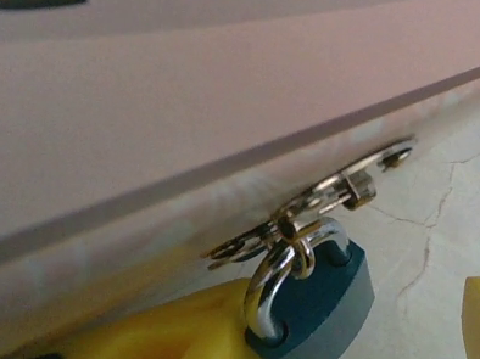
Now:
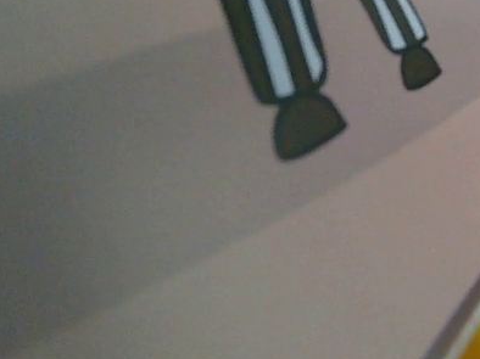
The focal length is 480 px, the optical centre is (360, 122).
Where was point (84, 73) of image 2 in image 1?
out of view
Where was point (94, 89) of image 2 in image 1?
out of view
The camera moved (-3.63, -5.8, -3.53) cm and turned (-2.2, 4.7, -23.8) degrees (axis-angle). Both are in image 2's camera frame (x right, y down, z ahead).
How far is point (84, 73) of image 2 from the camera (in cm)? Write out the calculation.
Same point in image 1: out of view, so can't triangulate
Depth by eye ≈ 2.9 cm
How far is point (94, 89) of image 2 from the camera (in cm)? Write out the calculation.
Same point in image 1: out of view, so can't triangulate
Depth by eye ≈ 2.9 cm
